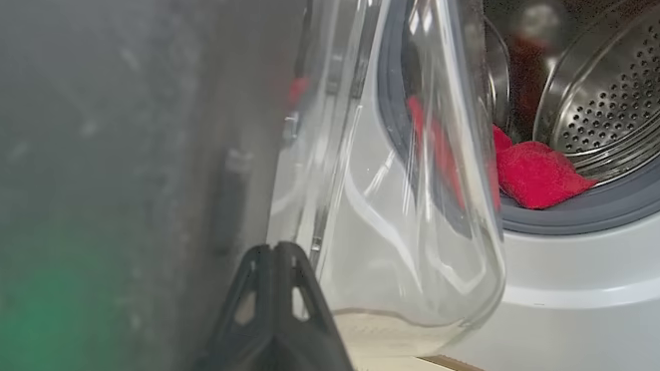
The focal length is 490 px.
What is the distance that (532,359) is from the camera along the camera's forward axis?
0.540m

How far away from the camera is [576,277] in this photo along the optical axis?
502 mm

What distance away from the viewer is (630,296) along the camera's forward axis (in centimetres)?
47.9

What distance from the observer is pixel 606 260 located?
485mm
